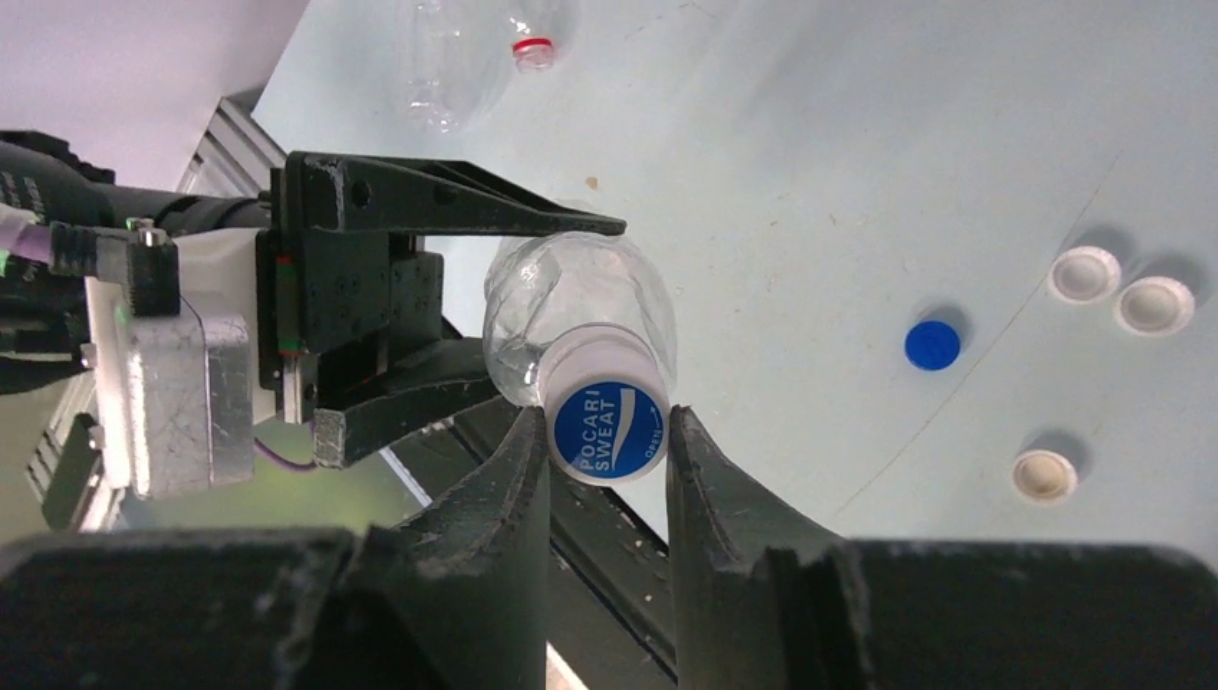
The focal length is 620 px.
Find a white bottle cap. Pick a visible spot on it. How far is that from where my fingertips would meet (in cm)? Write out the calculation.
Where the fingertips would meet: at (611, 420), depth: about 14.9 cm
White bottle cap: at (598, 373), depth: about 13.2 cm
Ahead = object depth - fingertip depth = 13.2 - 14.9 = -1.7 cm
Right of the fingertips: about -0.3 cm
Down from the fingertips: about -1.2 cm
Straight-line distance = sqrt(ahead^2 + right^2 + down^2) = sqrt((-1.7)^2 + (-0.3)^2 + (-1.2)^2) = 2.1 cm
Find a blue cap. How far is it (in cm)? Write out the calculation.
Location: (932, 341)
Opposite edges: (932, 321), (932, 370)
Span in the image = 370 - 321 = 49 px
Physical span: about 2.9 cm
Depth = focal length * physical span / span in the image = 620 * 2.9 / 49 = 36.7 cm
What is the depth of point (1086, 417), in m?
0.338
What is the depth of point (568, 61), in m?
0.483
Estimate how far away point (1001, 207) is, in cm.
35.8
